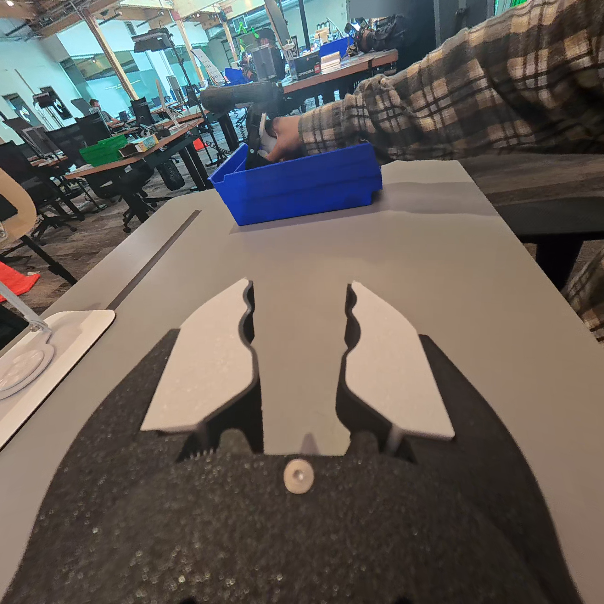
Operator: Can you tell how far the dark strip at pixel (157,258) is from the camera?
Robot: approximately 50.9 centimeters
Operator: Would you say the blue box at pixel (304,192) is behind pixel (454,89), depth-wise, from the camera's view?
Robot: yep
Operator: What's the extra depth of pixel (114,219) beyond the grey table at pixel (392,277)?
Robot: approximately 300.4 centimeters
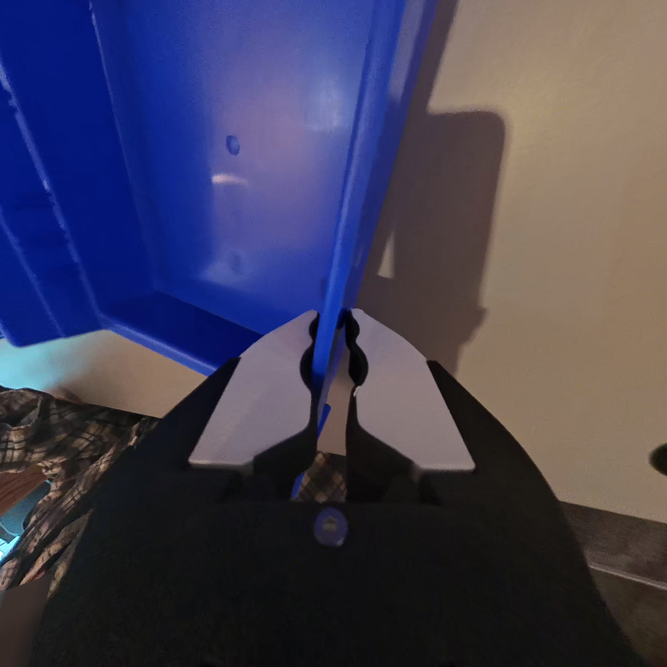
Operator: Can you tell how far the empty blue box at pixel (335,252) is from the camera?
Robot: approximately 8.4 centimeters
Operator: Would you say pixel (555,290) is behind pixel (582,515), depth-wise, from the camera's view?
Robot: nope
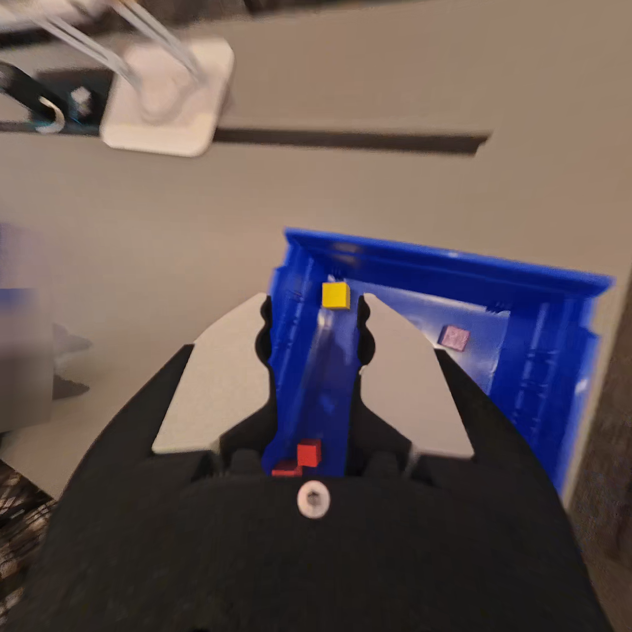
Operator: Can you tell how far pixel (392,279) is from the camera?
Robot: approximately 26.2 centimeters
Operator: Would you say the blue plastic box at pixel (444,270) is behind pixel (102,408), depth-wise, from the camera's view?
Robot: nope
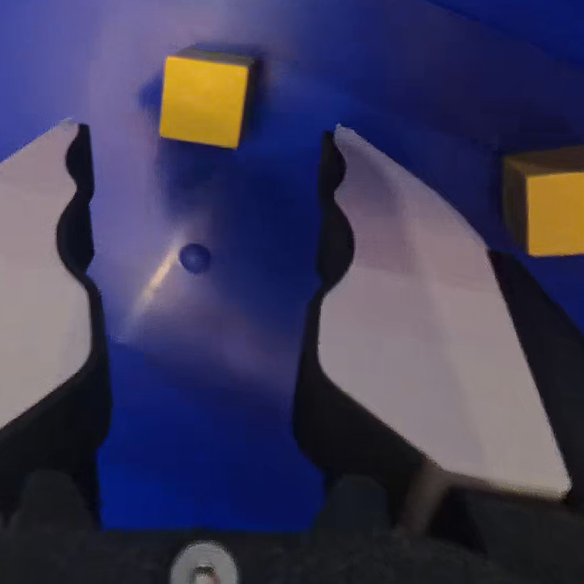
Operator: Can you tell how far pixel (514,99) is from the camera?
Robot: approximately 15.0 centimeters
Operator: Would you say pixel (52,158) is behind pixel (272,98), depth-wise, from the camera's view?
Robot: nope
